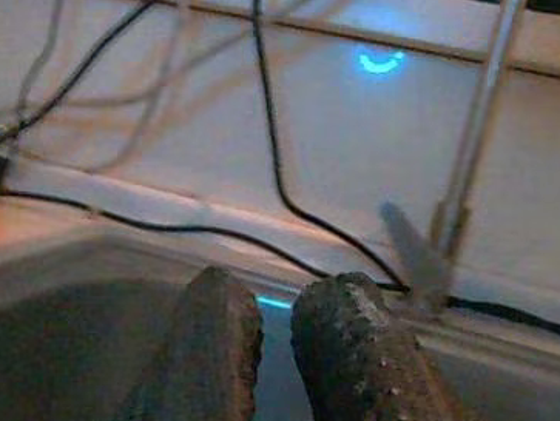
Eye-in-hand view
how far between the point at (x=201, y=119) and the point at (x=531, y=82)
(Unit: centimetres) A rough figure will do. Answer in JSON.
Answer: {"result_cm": 26}
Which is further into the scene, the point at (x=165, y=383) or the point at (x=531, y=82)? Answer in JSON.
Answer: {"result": "point at (x=531, y=82)"}
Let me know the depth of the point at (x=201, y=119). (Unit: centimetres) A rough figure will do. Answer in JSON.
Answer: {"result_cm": 54}
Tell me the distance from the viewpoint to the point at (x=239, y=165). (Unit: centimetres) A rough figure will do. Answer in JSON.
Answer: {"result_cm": 54}
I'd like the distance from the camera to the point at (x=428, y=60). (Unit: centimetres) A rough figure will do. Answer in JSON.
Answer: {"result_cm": 50}
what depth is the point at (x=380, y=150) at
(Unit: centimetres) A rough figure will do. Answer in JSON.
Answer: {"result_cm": 51}
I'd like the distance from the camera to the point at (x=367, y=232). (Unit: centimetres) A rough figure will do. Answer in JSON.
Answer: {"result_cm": 52}
